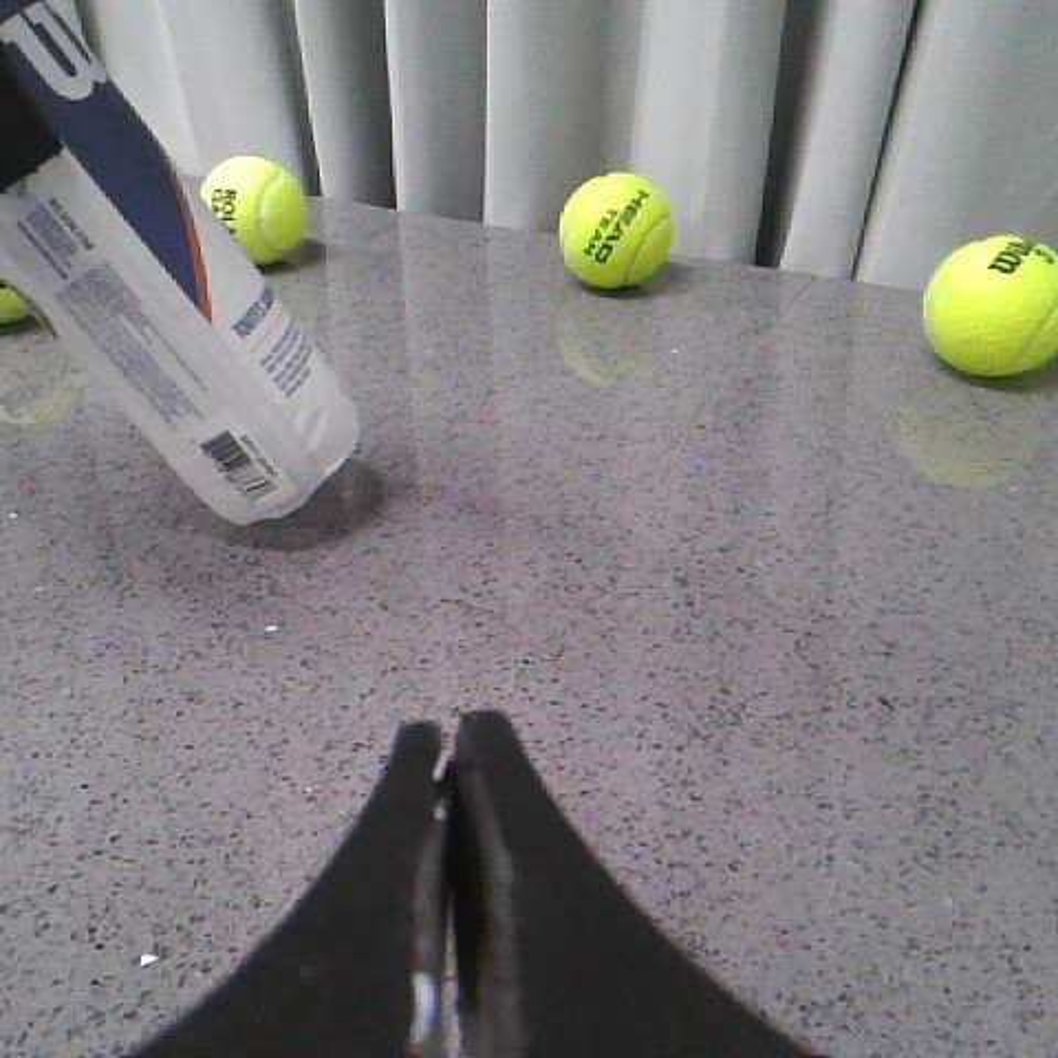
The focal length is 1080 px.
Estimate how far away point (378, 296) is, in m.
0.66
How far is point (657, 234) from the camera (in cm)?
62.2
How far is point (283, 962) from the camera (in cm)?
7.1
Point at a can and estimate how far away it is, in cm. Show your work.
Pixel: (148, 307)
Endpoints: (9, 282), (158, 144)
Span in pixels = √((158 − 9)² + (282 − 144)²) = 203 px
Real span ≈ 6.8 cm
Distance = focal length × real span / span in pixels = 1080 × 6.8 / 203 = 36.2 cm
